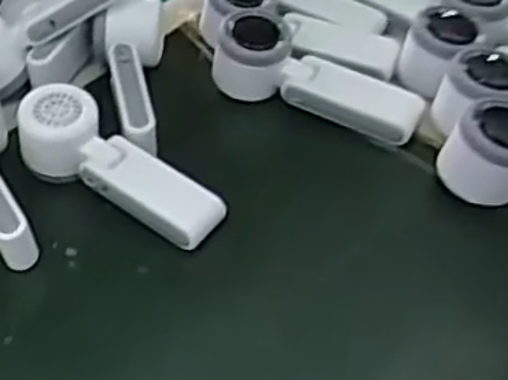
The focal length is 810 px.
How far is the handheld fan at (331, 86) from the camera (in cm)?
63.8
